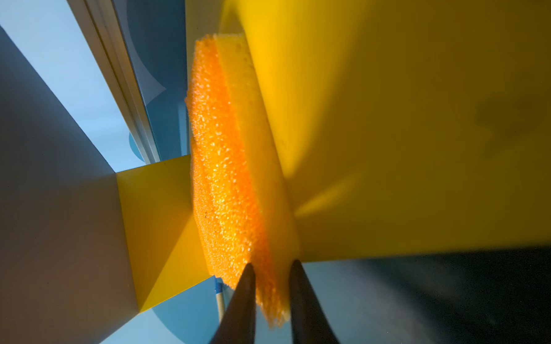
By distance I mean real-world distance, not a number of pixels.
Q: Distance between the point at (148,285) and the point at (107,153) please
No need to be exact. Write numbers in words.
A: thirty-one centimetres
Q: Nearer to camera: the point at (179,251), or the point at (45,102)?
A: the point at (45,102)
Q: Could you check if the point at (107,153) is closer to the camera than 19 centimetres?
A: no
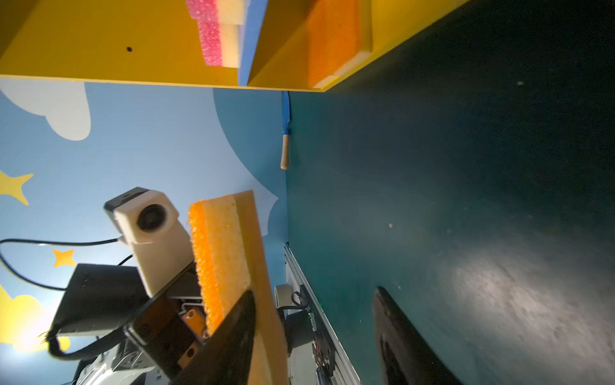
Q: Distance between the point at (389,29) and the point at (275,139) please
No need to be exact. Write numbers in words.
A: fifty-seven centimetres
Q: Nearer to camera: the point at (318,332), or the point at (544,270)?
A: the point at (544,270)
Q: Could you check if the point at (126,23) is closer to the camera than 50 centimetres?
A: yes
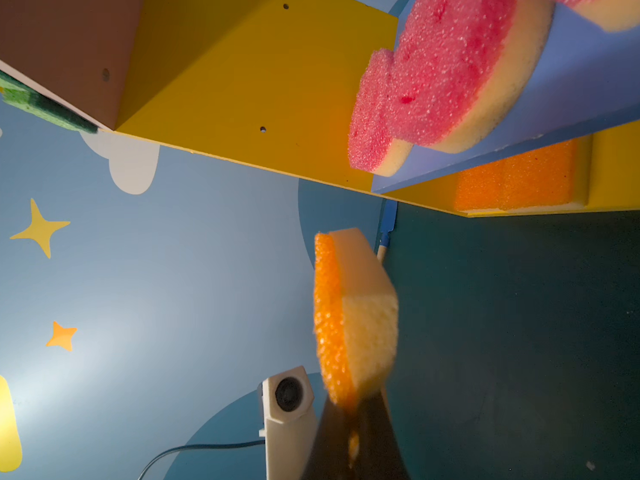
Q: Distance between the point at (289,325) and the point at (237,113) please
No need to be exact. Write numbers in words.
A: fifty-four centimetres
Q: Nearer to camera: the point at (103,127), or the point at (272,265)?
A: the point at (103,127)
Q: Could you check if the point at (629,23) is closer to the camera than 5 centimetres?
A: no
